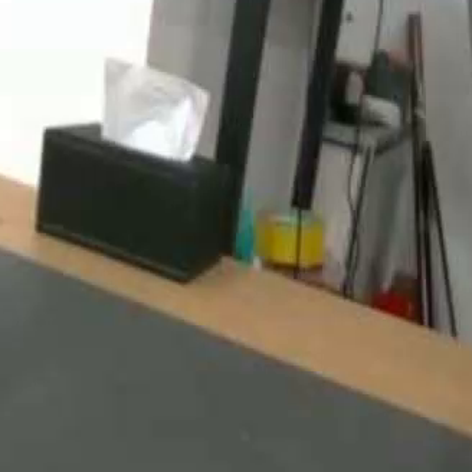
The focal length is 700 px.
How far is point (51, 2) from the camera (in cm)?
98.7
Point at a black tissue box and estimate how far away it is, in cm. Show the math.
Position in the image: (144, 209)
Endpoints: (40, 172), (228, 231)
Span in the image = sqrt((228 - 40)^2 + (231 - 172)^2) = 197 px
True span: about 23.3 cm
Distance = focal length * true span / span in the image = 700 * 23.3 / 197 = 82.8 cm
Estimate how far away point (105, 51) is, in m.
0.965
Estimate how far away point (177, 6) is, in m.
0.988
